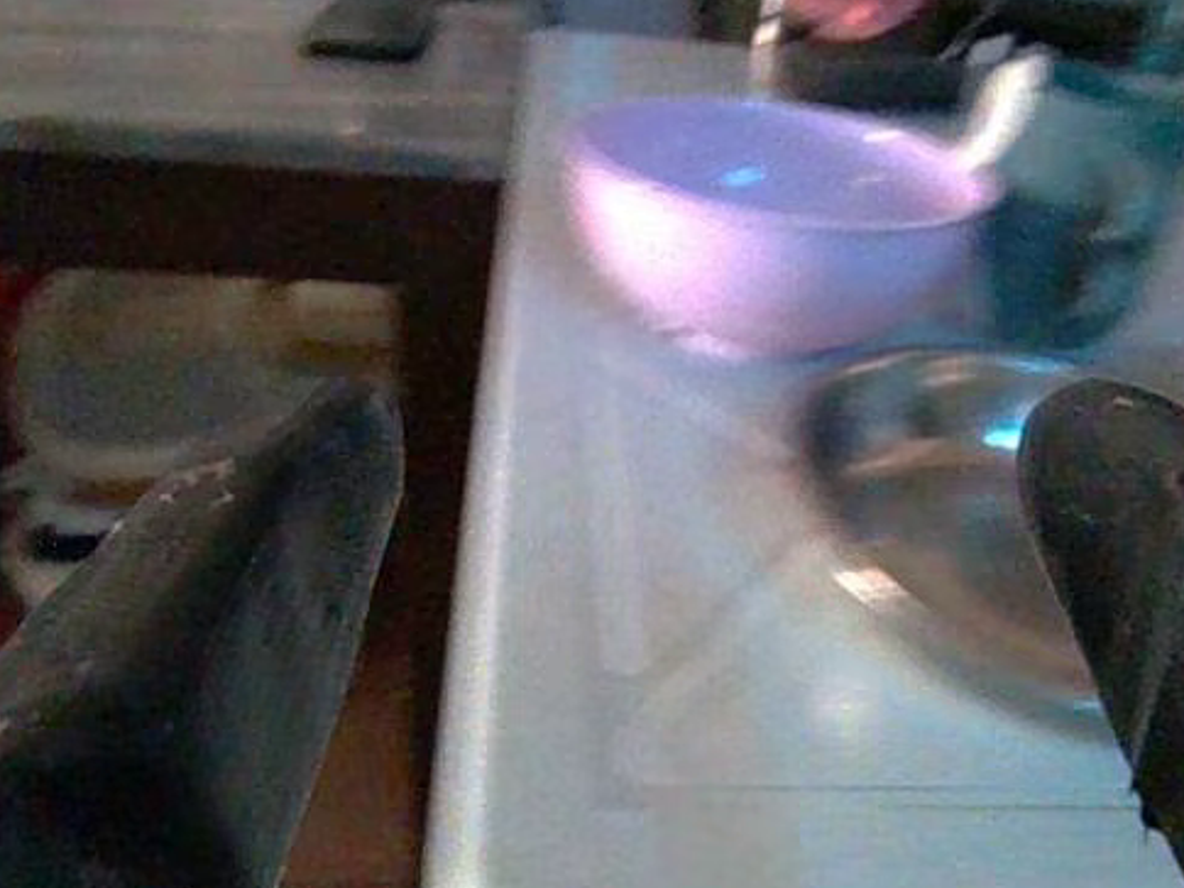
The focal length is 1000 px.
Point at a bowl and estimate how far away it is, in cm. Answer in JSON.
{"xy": [766, 228], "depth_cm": 27.0}
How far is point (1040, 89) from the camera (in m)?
0.313
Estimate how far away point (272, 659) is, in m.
0.069
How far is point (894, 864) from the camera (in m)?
0.178
